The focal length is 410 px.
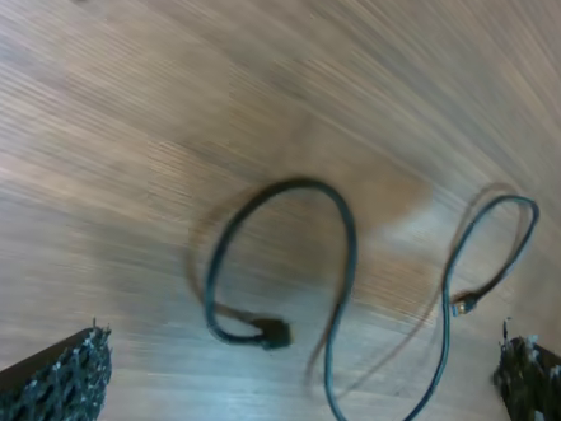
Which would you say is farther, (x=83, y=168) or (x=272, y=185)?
(x=272, y=185)

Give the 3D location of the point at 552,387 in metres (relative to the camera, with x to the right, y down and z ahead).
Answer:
(0.051, 0.033, 0.073)

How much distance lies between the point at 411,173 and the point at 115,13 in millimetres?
210

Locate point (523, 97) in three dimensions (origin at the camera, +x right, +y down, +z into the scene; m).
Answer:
(0.199, -0.093, 0.321)

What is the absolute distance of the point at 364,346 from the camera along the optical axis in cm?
34.5

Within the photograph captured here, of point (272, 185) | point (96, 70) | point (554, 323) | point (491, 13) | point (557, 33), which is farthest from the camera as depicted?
point (554, 323)

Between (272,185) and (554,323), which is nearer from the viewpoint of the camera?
(272,185)

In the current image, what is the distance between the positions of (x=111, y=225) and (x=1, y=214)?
45 mm

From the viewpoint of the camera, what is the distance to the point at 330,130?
25.2cm

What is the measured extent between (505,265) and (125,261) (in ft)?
1.175

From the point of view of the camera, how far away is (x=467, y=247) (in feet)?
1.185

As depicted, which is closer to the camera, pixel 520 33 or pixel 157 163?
pixel 157 163

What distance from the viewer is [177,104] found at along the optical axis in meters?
0.208

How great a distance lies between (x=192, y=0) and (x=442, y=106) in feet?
0.599

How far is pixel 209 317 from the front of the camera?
263 mm

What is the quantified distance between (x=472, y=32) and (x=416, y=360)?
0.958 feet

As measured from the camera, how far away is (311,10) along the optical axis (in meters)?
0.220

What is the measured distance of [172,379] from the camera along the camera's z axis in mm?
268

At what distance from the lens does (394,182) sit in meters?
0.292

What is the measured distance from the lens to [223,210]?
24.0cm

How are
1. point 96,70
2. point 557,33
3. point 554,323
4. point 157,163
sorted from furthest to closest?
point 554,323
point 557,33
point 157,163
point 96,70

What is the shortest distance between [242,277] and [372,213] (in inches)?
4.05

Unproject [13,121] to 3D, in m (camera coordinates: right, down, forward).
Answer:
(-0.113, -0.038, 0.182)
